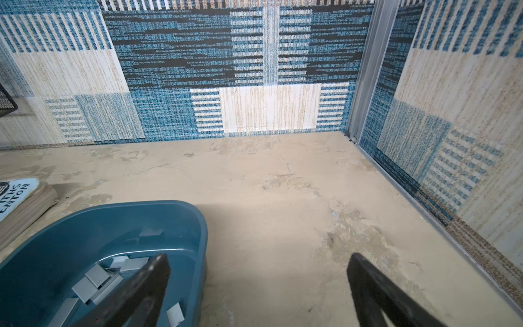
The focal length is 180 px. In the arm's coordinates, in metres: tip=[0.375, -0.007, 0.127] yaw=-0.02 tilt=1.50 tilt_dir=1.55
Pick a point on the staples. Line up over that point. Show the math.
Staples: pixel (96, 278)
Going straight down, the gripper lands: below the picture
Gap right in the picture ≈ -0.172 m
Gap up in the picture ≈ 0.054 m
Picture right, in the arm's axes = (cos(yaw), sin(yaw)) = (cos(-0.02), sin(-0.02)) = (1.000, -0.020)
Picture up, in the arm's axes = (-sin(yaw), cos(yaw)) = (0.020, 1.000)
Move = gap right · picture right + gap up · picture up = -0.172 · (1.000, -0.020) + 0.054 · (0.020, 1.000) = (-0.171, 0.057) m
Goal = tip + move = (0.375, -0.007) + (-0.171, 0.057) = (0.204, 0.050) m
Length of the move = √((-0.171)² + 0.057²) = 0.180 m
Lined up to begin with (within 0.02 m)? 0.180 ≥ 0.02, so no
